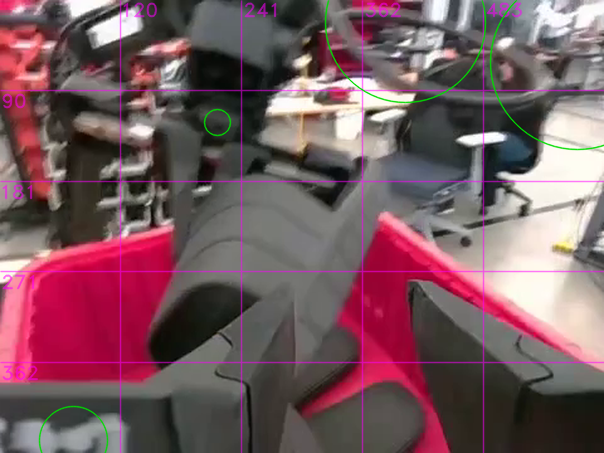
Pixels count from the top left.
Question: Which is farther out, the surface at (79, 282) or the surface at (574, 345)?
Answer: the surface at (79, 282)

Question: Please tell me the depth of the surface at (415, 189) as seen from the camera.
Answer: around 214.8 cm

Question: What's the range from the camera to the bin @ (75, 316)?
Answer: around 47.4 cm

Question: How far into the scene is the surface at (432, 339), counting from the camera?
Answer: around 8.8 cm

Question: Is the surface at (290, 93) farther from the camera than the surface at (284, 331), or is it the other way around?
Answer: the surface at (290, 93)

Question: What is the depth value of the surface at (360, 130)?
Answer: around 415.8 cm

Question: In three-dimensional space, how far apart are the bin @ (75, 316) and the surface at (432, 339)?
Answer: around 49.1 cm

